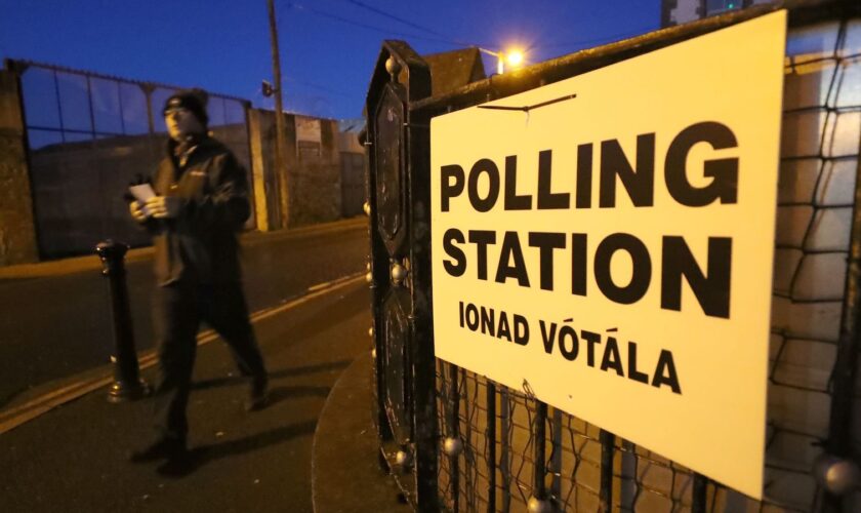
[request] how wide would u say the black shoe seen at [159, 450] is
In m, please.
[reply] 0.09
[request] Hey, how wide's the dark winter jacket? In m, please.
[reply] 0.46
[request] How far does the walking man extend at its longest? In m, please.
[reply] 1.77
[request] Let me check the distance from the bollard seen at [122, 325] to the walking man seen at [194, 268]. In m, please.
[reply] 1.15
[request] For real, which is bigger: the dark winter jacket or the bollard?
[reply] bollard
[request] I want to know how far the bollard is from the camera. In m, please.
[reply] 3.59
